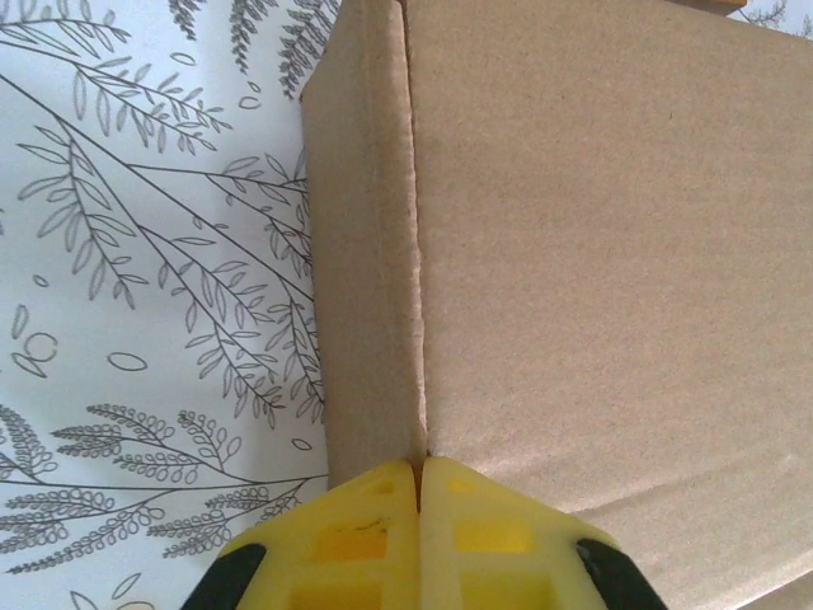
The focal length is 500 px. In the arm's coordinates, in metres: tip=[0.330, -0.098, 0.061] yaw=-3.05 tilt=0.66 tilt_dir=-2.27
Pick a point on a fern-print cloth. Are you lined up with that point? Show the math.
Fern-print cloth: pixel (161, 397)
Going straight down, the gripper lands at: (363, 449)
Offset right in the image: about -0.042 m
Offset up in the image: about 0.014 m
Image right, in the arm's axes = (cos(yaw), sin(yaw)) = (cos(-3.05), sin(-3.05)) = (-0.996, -0.091)
Image up, in the arm's axes = (-sin(yaw), cos(yaw)) = (0.091, -0.996)
Move = offset right * image right + offset up * image up = -0.042 * (-0.996, -0.091) + 0.014 * (0.091, -0.996) = (0.043, -0.010) m
Target = tip + move = (0.330, -0.098) + (0.043, -0.010) = (0.373, -0.108) m
Length of the move = sqrt(0.043^2 + (-0.010)^2) = 0.044 m
Lined up (within 0.02 m)? 0.044 >= 0.02, so no
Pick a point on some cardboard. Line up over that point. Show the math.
Cardboard: pixel (563, 210)
Going straight down, the gripper lands at: (363, 449)
Offset right in the image: about 0.031 m
Offset up in the image: about 0.053 m
Image right, in the arm's axes = (cos(yaw), sin(yaw)) = (cos(-3.05), sin(-3.05)) = (-0.996, -0.091)
Image up, in the arm's axes = (-sin(yaw), cos(yaw)) = (0.091, -0.996)
Move = offset right * image right + offset up * image up = 0.031 * (-0.996, -0.091) + 0.053 * (0.091, -0.996) = (-0.026, -0.056) m
Target = tip + move = (0.330, -0.098) + (-0.026, -0.056) = (0.304, -0.154) m
Length of the move = sqrt((-0.026)^2 + (-0.056)^2) = 0.062 m
Already lined up (within 0.02 m)? 0.062 >= 0.02, so no
